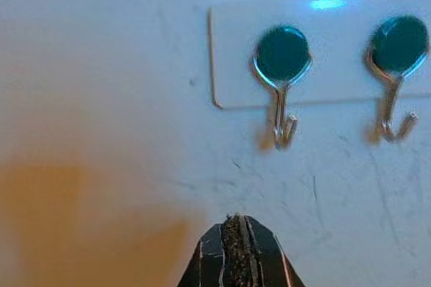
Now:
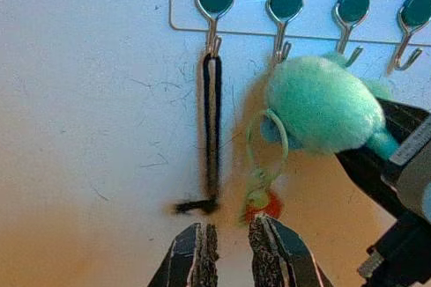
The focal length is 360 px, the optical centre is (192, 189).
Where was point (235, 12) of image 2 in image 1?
[311, 75]
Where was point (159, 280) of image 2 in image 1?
on the gripper
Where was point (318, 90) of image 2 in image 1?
moved
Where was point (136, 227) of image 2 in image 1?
out of view
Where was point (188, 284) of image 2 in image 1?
on the gripper
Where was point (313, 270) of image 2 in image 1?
on the gripper
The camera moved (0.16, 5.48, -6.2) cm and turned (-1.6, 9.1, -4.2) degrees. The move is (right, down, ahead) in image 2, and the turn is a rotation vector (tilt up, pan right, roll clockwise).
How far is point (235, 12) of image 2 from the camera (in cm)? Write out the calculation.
Match in image 1: (311, 75)
Lens distortion: small
Without the rotation = (311, 75) rotated by (1.6, -9.1, 4.2) degrees = (259, 75)
Disparity in y = 75 − 12 = 63 px
Pixels from centre = 75 − 189 = -114 px
Depth = (focal length × move down − pixels from centre × move ahead) / disparity = (360 × 5.48 − (-114) × (-6.2)) / 63 = (1972.8 − 706.8) / 63 = 1266 / 63 = 20.1 cm
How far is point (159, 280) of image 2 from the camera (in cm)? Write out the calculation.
Match in image 1: it moves with the camera, so can't triangulate
Depth ≈ 8.1 cm
